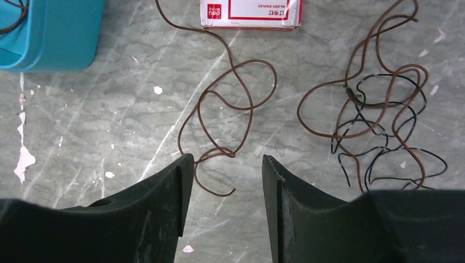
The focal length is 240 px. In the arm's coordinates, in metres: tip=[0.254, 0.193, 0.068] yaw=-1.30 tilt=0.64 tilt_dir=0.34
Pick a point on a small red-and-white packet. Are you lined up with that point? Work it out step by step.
Small red-and-white packet: pixel (259, 15)
Where the gripper would land if lowered straight down: (233, 136)
Gap right in the image: about 0.019 m
Gap up in the image: about 0.093 m
Image right, in the arm's axes = (cos(yaw), sin(yaw)) = (cos(-1.30), sin(-1.30)) = (0.267, -0.964)
Image up, in the arm's axes = (-sin(yaw), cos(yaw)) = (0.964, 0.267)
Move = gap right * image right + gap up * image up = 0.019 * (0.267, -0.964) + 0.093 * (0.964, 0.267) = (0.095, 0.007) m
New position = tip + move = (0.254, 0.193) + (0.095, 0.007) = (0.349, 0.200) m
Length of the move = sqrt(0.095^2 + 0.007^2) = 0.095 m
Lined up (within 0.02 m)? 0.095 >= 0.02, so no
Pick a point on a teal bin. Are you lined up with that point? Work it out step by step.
Teal bin: pixel (50, 45)
Where the gripper would land if lowered straight down: (233, 136)
Gap right in the image: about -0.113 m
Gap up in the image: about 0.071 m
Image right, in the arm's axes = (cos(yaw), sin(yaw)) = (cos(-1.30), sin(-1.30)) = (0.267, -0.964)
Image up, in the arm's axes = (-sin(yaw), cos(yaw)) = (0.964, 0.267)
Move = gap right * image right + gap up * image up = -0.113 * (0.267, -0.964) + 0.071 * (0.964, 0.267) = (0.038, 0.128) m
New position = tip + move = (0.254, 0.193) + (0.038, 0.128) = (0.292, 0.321) m
Length of the move = sqrt(0.038^2 + 0.128^2) = 0.134 m
Lined up (within 0.02 m)? 0.134 >= 0.02, so no
